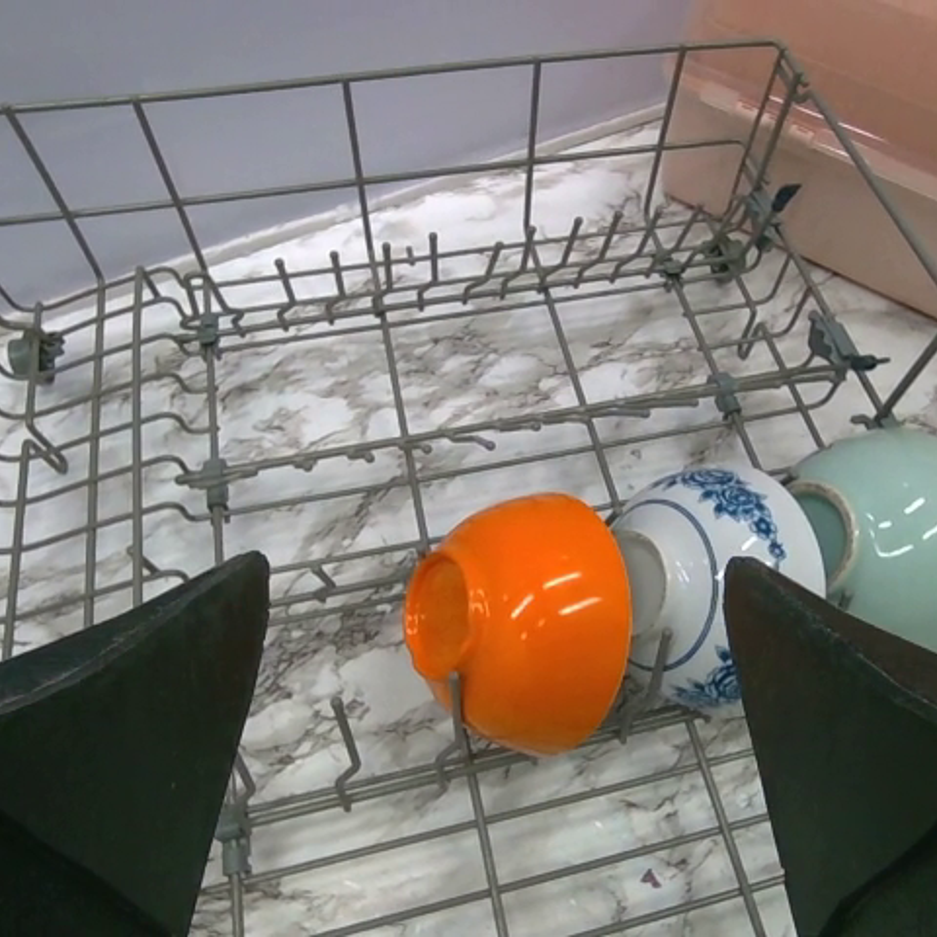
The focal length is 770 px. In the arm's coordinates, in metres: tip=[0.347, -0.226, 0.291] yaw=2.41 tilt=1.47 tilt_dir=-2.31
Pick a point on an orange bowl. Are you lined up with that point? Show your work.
Orange bowl: pixel (520, 600)
Spot straight below the gripper: (485, 823)
Offset right in the picture ≈ 0.011 m
Offset up in the picture ≈ 0.061 m
Picture right, in the arm's axes = (cos(yaw), sin(yaw)) = (cos(2.41), sin(2.41)) = (-0.744, 0.668)
Picture up, in the arm's axes = (-sin(yaw), cos(yaw)) = (-0.668, -0.744)
Move = offset right × picture right + offset up × picture up = 0.011 × (-0.744, 0.668) + 0.061 × (-0.668, -0.744) = (-0.049, -0.038) m
Goal = tip + move = (0.347, -0.226) + (-0.049, -0.038) = (0.298, -0.264) m
Length of the move = √((-0.049)² + (-0.038)²) = 0.062 m
Lined up (within 0.02 m)? 0.062 ≥ 0.02, so no
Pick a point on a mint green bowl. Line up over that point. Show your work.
Mint green bowl: pixel (906, 516)
Spot straight below the gripper: (485, 823)
Offset right in the picture ≈ 0.176 m
Offset up in the picture ≈ 0.100 m
Picture right, in the arm's axes = (cos(yaw), sin(yaw)) = (cos(2.41), sin(2.41)) = (-0.744, 0.668)
Picture up, in the arm's axes = (-sin(yaw), cos(yaw)) = (-0.668, -0.744)
Move = offset right × picture right + offset up × picture up = 0.176 × (-0.744, 0.668) + 0.100 × (-0.668, -0.744) = (-0.198, 0.043) m
Goal = tip + move = (0.347, -0.226) + (-0.198, 0.043) = (0.149, -0.183) m
Length of the move = √((-0.198)² + 0.043²) = 0.203 m
Lined up before moving (within 0.02 m)? 0.203 ≥ 0.02, so no
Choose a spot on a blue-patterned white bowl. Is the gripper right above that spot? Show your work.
Blue-patterned white bowl: pixel (699, 518)
Spot straight below the gripper: (485, 823)
Offset right in the picture ≈ 0.087 m
Offset up in the picture ≈ 0.099 m
Picture right, in the arm's axes = (cos(yaw), sin(yaw)) = (cos(2.41), sin(2.41)) = (-0.744, 0.668)
Picture up, in the arm's axes = (-sin(yaw), cos(yaw)) = (-0.668, -0.744)
Move = offset right × picture right + offset up × picture up = 0.087 × (-0.744, 0.668) + 0.099 × (-0.668, -0.744) = (-0.131, -0.016) m
Goal = tip + move = (0.347, -0.226) + (-0.131, -0.016) = (0.216, -0.242) m
Length of the move = √((-0.131)² + (-0.016)²) = 0.132 m
Lined up (within 0.02 m)? 0.132 ≥ 0.02, so no
